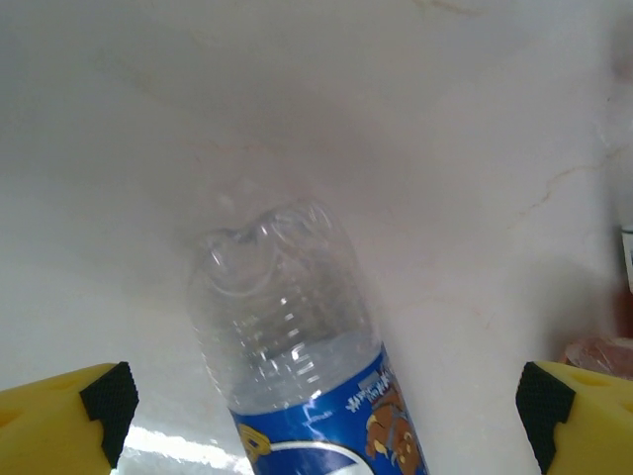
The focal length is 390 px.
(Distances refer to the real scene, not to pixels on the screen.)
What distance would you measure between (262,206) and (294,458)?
0.102 metres

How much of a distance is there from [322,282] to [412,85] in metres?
0.110

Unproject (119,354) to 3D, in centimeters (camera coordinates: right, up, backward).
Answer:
(-8.3, -5.0, -16.2)

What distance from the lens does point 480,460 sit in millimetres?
207

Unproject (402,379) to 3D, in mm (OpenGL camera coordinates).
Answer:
(43, -72, -195)

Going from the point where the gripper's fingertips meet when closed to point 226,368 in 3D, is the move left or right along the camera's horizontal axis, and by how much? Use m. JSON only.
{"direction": "left", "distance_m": 0.042}

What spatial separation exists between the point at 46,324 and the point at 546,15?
0.296 metres

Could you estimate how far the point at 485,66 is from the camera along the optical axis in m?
0.209

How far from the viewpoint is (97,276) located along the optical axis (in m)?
0.160

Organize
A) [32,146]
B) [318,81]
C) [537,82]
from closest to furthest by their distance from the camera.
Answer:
[32,146] < [318,81] < [537,82]

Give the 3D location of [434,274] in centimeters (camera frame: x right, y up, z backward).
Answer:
(6.1, -1.9, -20.0)

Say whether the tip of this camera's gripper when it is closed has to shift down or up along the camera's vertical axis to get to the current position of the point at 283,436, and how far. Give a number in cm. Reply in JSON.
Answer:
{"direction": "down", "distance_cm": 3.2}

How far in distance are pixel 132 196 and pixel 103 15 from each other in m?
0.077

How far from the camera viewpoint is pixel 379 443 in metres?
0.134

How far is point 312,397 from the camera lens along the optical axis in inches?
5.16

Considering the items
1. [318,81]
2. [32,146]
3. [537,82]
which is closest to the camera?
[32,146]

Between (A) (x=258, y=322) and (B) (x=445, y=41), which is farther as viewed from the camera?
(B) (x=445, y=41)

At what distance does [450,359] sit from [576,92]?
0.559ft

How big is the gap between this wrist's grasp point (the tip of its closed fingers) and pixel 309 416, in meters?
0.043

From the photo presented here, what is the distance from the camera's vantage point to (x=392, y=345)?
194mm

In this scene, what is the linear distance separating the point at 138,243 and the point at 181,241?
0.057 feet

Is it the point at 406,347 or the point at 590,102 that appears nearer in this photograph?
the point at 406,347

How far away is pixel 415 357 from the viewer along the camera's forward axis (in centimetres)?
19.7

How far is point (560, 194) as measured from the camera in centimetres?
22.1

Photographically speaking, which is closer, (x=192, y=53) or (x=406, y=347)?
(x=192, y=53)

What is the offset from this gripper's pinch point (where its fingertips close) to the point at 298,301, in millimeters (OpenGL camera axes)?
(-10, 5, -88)

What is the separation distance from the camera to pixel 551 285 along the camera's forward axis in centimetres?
21.9
